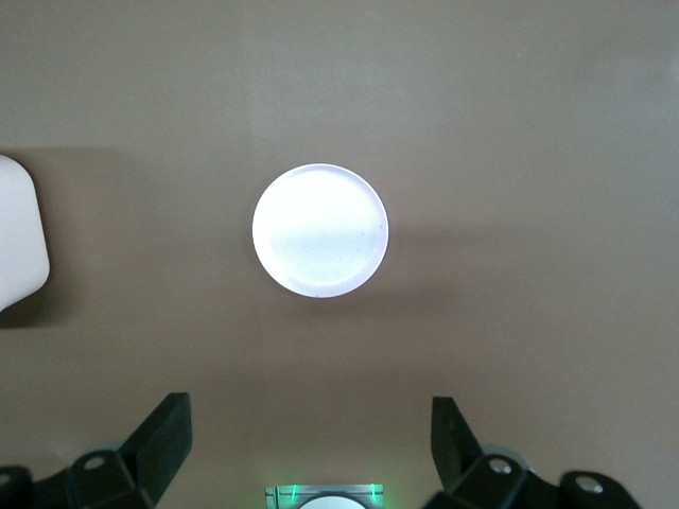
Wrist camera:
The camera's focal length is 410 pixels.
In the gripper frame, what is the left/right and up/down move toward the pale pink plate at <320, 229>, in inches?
0.6 inches to the left, then 1.9 inches up.

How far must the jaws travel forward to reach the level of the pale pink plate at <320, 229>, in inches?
Roughly 16.5 inches.

